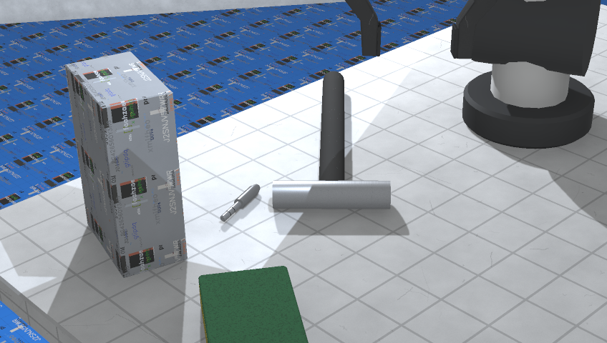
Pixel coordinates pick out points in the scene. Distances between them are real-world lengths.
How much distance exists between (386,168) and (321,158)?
0.070m

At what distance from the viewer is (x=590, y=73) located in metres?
1.226

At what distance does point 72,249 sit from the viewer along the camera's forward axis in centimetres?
91.1

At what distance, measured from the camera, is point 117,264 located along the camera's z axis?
0.879m

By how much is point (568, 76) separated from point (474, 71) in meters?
0.179

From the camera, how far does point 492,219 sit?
94.3cm

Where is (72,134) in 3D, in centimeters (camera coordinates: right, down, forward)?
(-68.8, -11.0, 304.3)

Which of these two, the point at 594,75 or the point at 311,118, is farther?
the point at 594,75

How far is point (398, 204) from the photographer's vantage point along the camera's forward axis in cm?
96.9

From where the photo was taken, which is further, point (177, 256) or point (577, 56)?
point (577, 56)

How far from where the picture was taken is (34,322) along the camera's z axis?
85.0cm

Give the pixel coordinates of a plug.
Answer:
(241, 201)

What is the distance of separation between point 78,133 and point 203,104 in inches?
91.79

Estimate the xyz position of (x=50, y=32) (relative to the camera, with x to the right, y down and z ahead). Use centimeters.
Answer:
(-93.7, -51.5, 377.9)

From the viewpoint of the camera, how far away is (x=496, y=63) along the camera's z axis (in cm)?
107.5

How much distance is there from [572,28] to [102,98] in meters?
0.471

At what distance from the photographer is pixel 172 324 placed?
813mm
